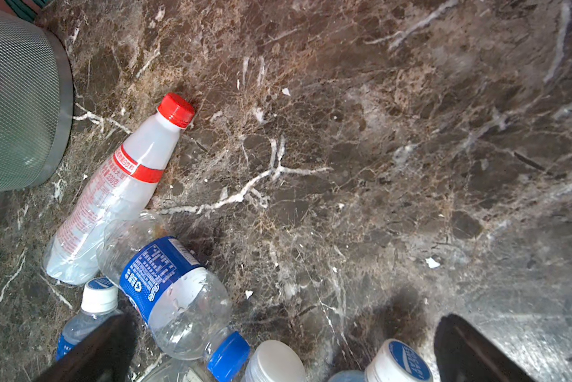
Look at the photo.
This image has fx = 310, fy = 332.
[request] Roughly how long would you say the blue-capped bottle at [175, 291] is in cm?
[reply] 16.3 cm
[request] what depth is the blue-capped bottle at [175, 291] at
[cm]
[reply] 23.5 cm
